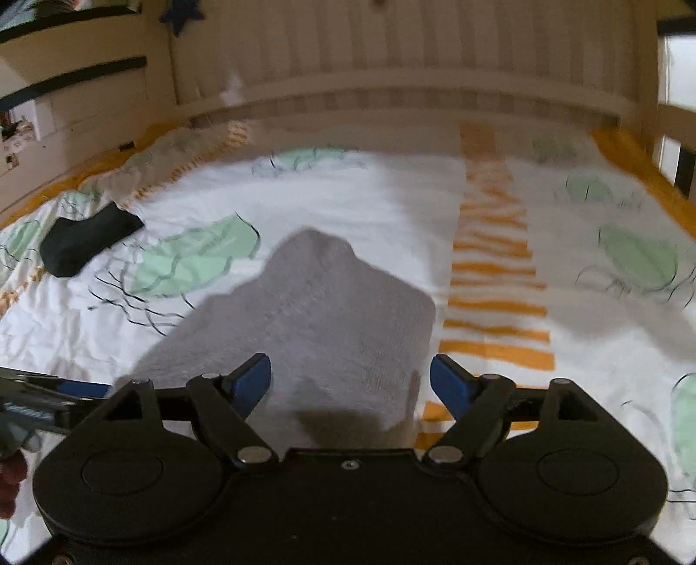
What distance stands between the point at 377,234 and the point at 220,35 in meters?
1.228

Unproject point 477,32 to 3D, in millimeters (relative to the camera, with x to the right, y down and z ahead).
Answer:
(393, -788, 728)

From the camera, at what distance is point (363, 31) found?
0.840 m

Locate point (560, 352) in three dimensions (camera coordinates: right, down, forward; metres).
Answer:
(0.168, 0.054, 0.218)

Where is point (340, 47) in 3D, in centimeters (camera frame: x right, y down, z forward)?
(-4.1, -81.1, 89.3)

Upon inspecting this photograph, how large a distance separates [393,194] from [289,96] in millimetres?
801

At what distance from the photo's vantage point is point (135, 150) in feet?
3.270

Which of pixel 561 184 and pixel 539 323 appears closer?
pixel 539 323

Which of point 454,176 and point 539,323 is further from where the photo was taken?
point 454,176

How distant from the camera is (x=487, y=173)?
1.881 feet

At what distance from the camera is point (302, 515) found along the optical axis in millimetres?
42

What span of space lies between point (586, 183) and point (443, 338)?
533 mm

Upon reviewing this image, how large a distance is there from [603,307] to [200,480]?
1.109 ft

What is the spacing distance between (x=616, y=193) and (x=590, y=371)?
0.480 metres

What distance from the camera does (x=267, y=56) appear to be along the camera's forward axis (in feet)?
3.188

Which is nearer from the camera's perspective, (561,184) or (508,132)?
(561,184)

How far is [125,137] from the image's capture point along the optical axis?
98.2 cm

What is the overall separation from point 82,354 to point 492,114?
1.120 m

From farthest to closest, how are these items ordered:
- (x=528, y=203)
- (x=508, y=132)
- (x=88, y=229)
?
(x=508, y=132) → (x=88, y=229) → (x=528, y=203)

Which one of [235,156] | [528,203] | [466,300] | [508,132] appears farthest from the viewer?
[235,156]

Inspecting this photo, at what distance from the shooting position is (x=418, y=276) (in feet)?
1.092

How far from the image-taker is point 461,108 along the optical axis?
0.892 meters

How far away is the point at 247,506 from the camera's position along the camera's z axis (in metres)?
0.043
